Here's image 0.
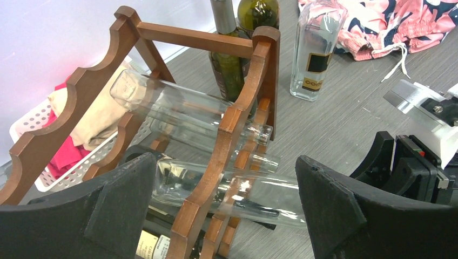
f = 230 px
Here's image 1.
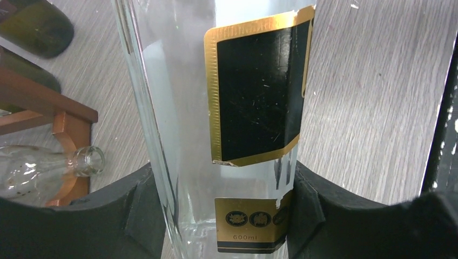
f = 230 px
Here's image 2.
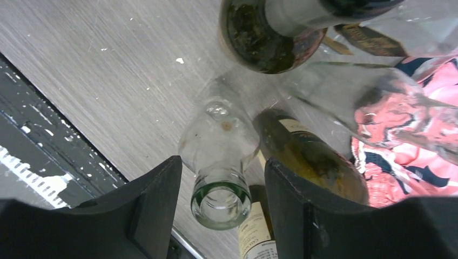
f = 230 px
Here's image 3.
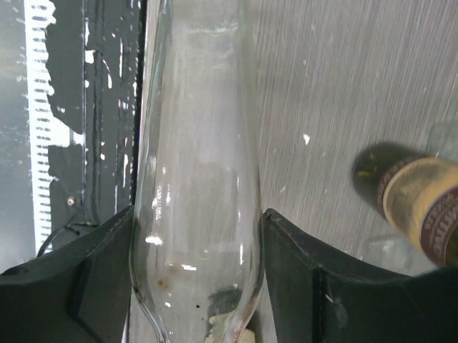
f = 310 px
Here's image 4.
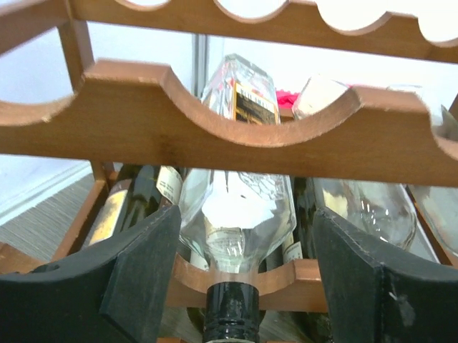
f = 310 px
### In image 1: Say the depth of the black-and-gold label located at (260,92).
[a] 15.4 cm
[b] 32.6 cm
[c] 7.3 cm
[c]

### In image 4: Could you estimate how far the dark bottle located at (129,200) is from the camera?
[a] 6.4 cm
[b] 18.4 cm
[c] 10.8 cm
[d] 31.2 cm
[d]

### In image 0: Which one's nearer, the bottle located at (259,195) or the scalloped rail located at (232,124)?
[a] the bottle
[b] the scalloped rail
[b]

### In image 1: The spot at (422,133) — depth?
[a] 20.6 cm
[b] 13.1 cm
[a]

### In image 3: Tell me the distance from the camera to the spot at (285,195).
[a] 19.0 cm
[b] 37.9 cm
[b]

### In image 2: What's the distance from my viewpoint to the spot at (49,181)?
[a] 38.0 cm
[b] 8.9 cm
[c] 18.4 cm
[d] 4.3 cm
[a]

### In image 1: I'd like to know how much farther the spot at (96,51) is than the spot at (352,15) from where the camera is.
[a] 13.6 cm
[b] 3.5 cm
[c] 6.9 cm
[c]

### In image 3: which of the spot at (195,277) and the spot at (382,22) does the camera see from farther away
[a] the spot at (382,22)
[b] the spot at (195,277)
[a]

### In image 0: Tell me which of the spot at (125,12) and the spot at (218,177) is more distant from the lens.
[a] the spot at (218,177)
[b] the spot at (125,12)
[b]

